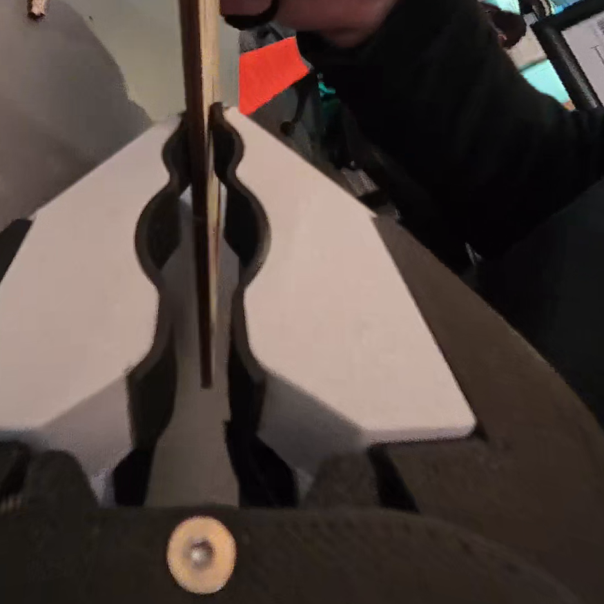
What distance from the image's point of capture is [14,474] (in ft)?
0.200

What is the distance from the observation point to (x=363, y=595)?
0.055 m

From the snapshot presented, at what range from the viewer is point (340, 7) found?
0.273 m

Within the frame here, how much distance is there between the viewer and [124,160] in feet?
0.334

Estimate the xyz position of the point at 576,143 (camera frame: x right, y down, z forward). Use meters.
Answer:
(0.174, -0.107, 0.381)

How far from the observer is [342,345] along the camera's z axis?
0.256ft

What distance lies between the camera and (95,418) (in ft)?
0.224

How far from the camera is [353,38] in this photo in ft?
0.992

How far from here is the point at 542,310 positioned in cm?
28.9

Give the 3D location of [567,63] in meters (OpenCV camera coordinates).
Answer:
(0.311, -0.289, 0.674)

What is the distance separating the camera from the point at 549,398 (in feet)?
0.254
